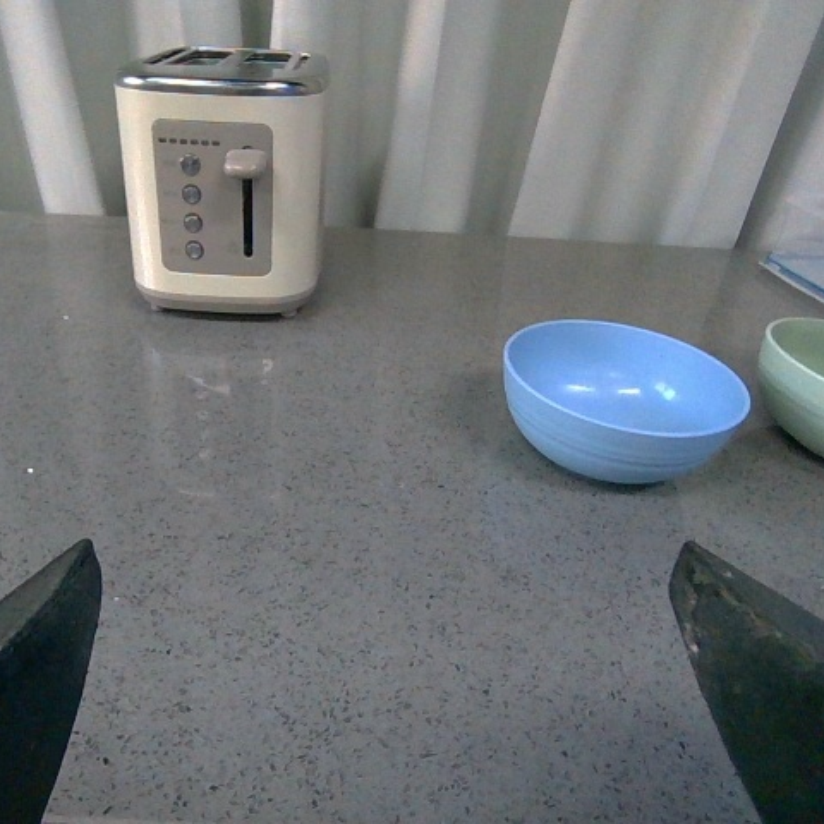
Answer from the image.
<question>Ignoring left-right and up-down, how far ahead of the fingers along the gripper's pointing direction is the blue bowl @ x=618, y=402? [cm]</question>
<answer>30.8 cm</answer>
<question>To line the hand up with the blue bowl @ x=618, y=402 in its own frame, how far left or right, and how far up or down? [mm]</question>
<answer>right 187 mm and down 139 mm</answer>
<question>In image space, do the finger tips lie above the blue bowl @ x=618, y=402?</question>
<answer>no</answer>
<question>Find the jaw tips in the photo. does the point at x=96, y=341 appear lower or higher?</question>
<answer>higher</answer>
